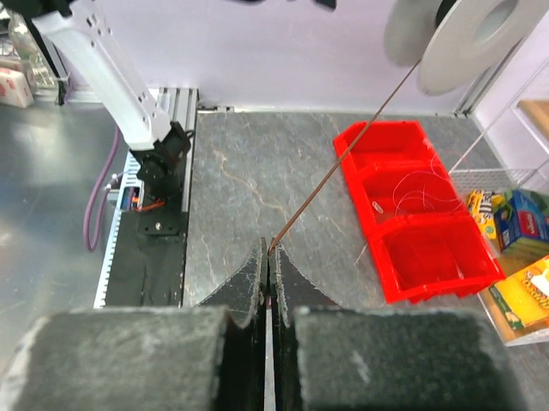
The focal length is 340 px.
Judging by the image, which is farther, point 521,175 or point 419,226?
point 521,175

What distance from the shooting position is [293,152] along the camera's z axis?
2.393 ft

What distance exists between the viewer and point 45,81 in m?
0.75

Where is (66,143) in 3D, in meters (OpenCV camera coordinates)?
(-0.423, -0.128, 0.680)

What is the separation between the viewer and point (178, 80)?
31.36 inches

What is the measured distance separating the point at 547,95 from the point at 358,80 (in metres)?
0.39

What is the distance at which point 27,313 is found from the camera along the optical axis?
0.49 meters

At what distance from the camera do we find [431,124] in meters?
0.84

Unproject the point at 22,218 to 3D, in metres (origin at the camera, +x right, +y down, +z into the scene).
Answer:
(-0.434, 0.022, 0.575)

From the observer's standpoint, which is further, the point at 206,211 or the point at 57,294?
the point at 206,211

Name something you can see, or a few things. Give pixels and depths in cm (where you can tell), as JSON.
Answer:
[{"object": "cable", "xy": [341, 158]}, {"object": "glossy red plastic bin", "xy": [378, 154], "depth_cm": 74.9}, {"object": "spool", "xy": [471, 43], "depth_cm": 37.3}]

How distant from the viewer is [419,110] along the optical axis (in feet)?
3.04

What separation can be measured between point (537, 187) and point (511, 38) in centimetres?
39.6

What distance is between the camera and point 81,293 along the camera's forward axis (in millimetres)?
512

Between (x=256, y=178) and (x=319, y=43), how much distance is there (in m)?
0.34

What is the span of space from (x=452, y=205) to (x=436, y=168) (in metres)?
0.08

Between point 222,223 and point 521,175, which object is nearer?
point 222,223

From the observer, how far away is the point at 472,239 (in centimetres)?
56.5
